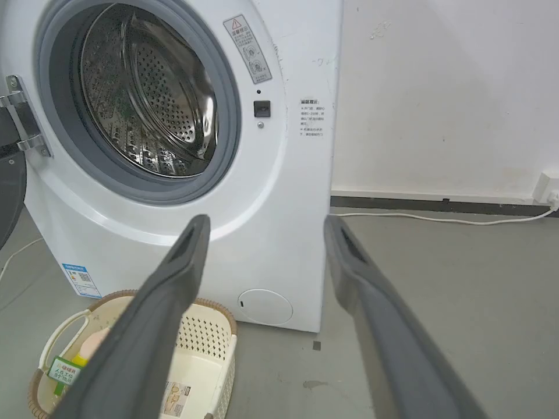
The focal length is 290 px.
Operator: The spot at (468, 323) or the spot at (74, 358): which one is farther away from the camera?
Robot: The spot at (468, 323)
Operator: Estimate the extra distance from the camera to the spot at (400, 22) compared with the spot at (19, 63). Use centimeters.
Robot: 33.1 centimetres
Operator: Compare the spot at (13, 164) with the spot at (93, 266): which one is closer to the camera?
Robot: The spot at (13, 164)
Operator: How far away from the viewer does the spot at (467, 333) sit (centimeters)?
Robot: 62.2 centimetres
Operator: Find the real distance, not the image one, between the spot at (467, 333) and the spot at (19, 63). Use centimeters.
Robot: 96.7 centimetres
Operator: The spot at (13, 164) and the spot at (93, 266): distance (centimeters)?
Robot: 26.7 centimetres
